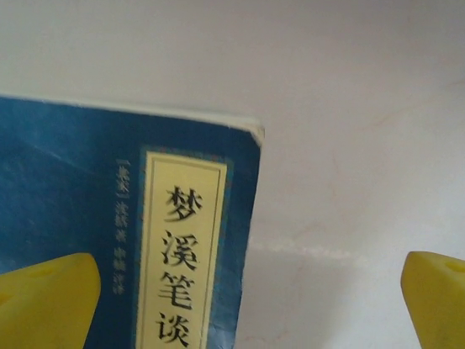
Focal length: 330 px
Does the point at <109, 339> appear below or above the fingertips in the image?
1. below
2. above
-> 1.
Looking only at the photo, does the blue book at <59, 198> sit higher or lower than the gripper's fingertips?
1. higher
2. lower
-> 1.
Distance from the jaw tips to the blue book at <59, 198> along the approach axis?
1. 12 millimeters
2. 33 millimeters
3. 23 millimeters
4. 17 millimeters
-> 2.
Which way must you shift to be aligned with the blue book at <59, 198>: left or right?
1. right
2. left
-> 2.
